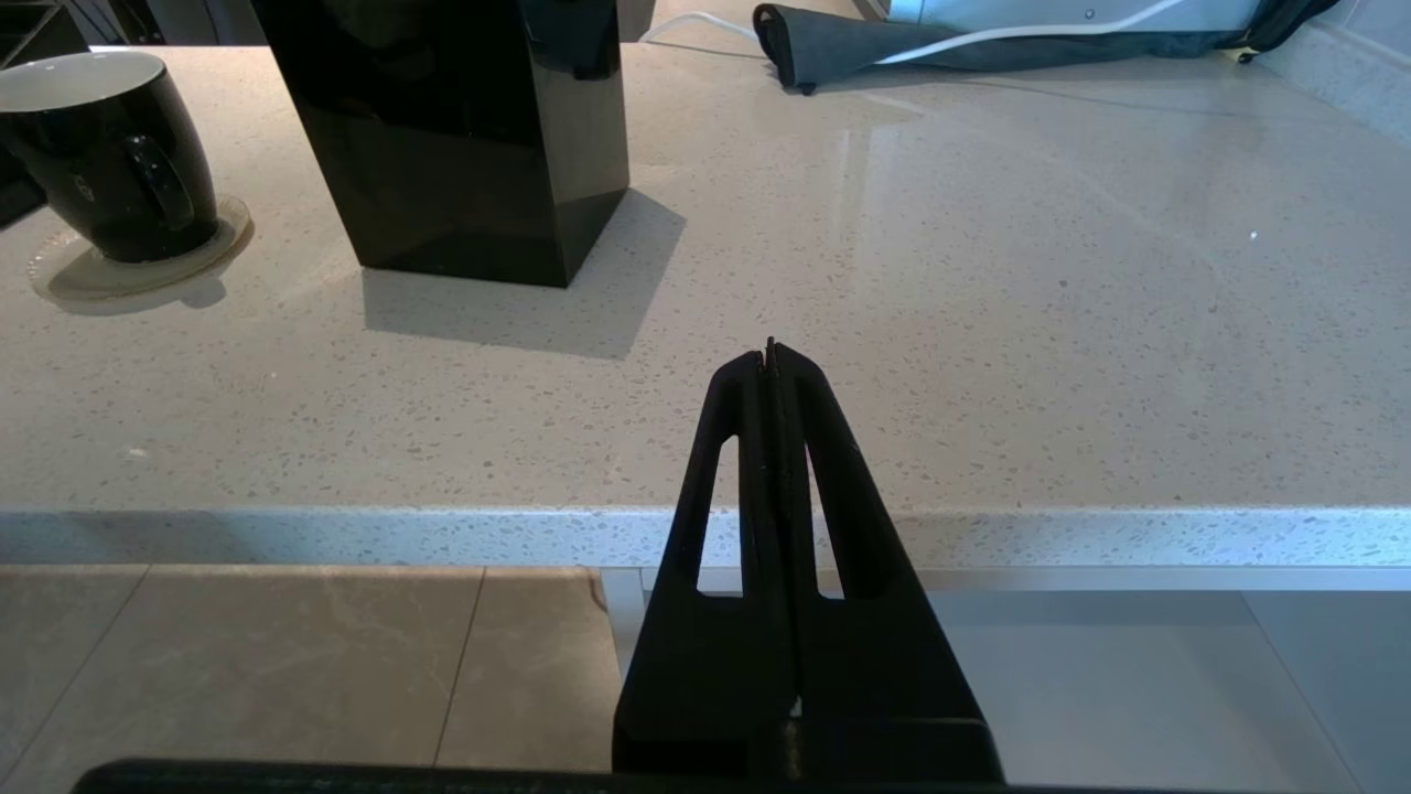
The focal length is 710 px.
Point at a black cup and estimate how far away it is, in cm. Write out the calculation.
Location: (106, 154)
Endpoints: (80, 53), (132, 263)
Size in pixels = sqrt((132 - 80)**2 + (263 - 53)**2) = 216 px
Physical size ~ 11.9 cm
Distance from the camera = focal length * physical size / size in pixels = 710 * 11.9 / 216 = 39.1 cm
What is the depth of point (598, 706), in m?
1.09
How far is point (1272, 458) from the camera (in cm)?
30.9
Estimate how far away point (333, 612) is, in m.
1.20
